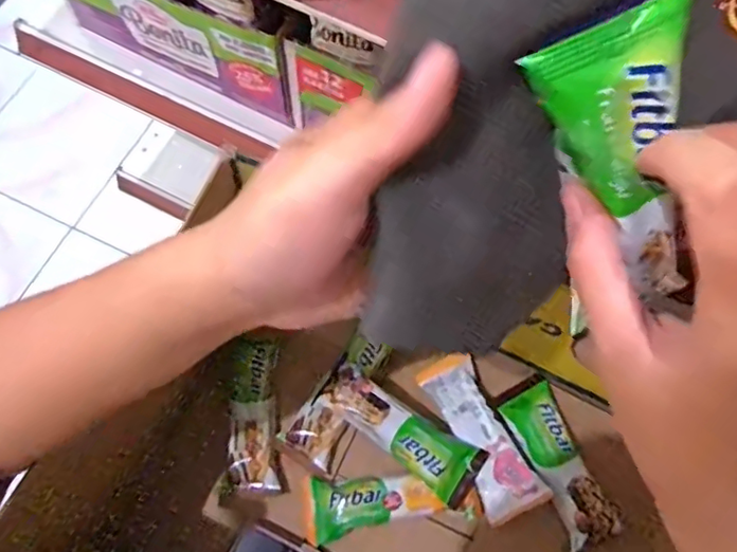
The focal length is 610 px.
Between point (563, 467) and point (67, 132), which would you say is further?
point (67, 132)

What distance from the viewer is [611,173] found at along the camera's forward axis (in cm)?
18.2

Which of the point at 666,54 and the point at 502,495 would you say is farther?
the point at 502,495

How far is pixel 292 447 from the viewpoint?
0.488 metres

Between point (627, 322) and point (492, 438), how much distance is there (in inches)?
12.05

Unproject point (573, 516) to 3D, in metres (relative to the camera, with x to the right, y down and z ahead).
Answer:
(0.153, 0.180, 0.457)

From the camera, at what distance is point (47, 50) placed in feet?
1.729

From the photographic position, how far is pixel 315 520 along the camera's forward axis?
47.1 centimetres

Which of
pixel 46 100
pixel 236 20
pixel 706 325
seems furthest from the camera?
pixel 46 100

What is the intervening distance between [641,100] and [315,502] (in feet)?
1.299

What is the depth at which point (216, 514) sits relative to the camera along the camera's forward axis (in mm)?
477

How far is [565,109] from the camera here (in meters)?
0.170

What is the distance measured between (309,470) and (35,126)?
117.3 centimetres

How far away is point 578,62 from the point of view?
0.542 ft

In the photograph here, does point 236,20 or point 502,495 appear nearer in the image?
point 236,20

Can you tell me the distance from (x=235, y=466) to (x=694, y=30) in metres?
0.408

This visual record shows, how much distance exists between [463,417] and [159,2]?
37.7 cm

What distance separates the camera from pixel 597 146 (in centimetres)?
17.6

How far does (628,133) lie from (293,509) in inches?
15.75

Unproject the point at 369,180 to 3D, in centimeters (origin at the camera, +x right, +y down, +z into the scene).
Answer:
(0.0, -2.8, 17.7)

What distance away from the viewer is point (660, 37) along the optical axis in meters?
0.165

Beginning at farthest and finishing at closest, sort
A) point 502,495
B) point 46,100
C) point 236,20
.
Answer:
point 46,100 → point 502,495 → point 236,20

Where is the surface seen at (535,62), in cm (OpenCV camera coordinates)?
(4.5, -5.8, 16.5)
